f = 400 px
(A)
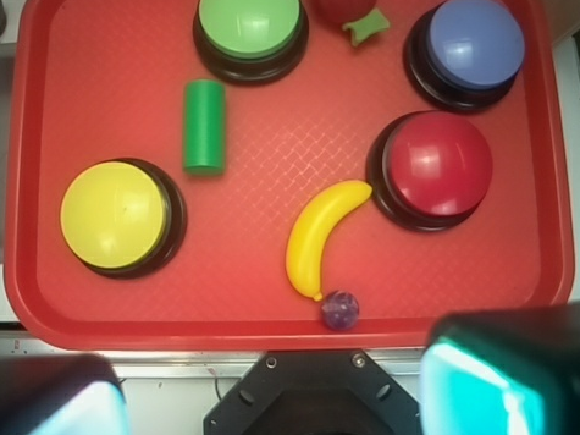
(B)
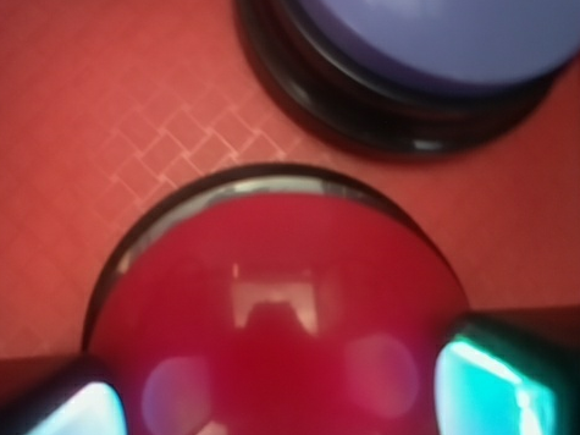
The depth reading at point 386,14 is 7.5 centimetres.
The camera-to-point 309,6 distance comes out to 8.0 centimetres.
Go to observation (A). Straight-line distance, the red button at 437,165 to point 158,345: 22.4 centimetres.
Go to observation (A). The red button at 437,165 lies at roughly 26.8 centimetres from the camera.
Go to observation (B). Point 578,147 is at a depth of 11.6 centimetres.
